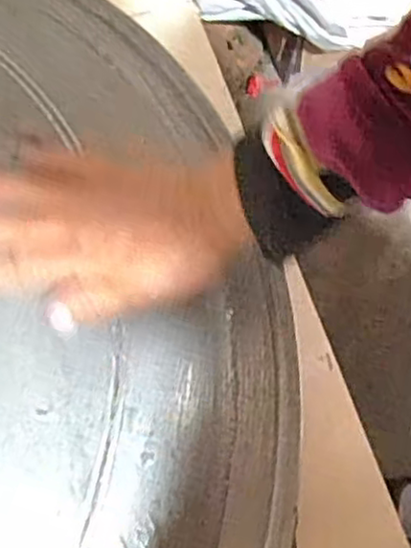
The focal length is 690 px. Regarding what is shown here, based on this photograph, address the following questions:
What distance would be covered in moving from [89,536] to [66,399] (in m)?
0.067

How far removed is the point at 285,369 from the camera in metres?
0.424

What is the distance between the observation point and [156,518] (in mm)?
370

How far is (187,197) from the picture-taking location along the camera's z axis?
0.367 metres

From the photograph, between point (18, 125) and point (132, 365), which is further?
point (18, 125)

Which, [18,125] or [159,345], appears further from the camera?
[18,125]

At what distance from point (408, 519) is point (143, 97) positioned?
0.786 metres

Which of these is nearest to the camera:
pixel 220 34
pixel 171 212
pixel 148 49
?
pixel 171 212

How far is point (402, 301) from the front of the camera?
118.0cm

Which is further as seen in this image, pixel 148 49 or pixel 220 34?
pixel 220 34

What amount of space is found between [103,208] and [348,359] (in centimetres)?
83.4

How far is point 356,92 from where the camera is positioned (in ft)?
1.038

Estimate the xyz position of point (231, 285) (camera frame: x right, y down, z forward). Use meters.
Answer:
(0.016, 0.007, 0.435)

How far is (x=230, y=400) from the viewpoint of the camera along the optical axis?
1.338 feet

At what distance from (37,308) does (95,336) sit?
0.113ft

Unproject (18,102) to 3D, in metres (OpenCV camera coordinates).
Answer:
(-0.122, -0.112, 0.451)

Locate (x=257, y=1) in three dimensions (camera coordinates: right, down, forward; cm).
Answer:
(8.4, -44.6, 109.9)

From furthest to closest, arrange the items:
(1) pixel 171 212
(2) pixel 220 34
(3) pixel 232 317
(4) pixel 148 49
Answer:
(2) pixel 220 34 → (4) pixel 148 49 → (3) pixel 232 317 → (1) pixel 171 212

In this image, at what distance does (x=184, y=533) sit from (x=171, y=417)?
0.058 m

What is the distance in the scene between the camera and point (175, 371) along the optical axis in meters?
0.398

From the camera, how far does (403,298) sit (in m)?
1.180

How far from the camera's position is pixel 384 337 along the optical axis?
1.158 meters

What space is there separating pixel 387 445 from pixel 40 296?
2.722ft
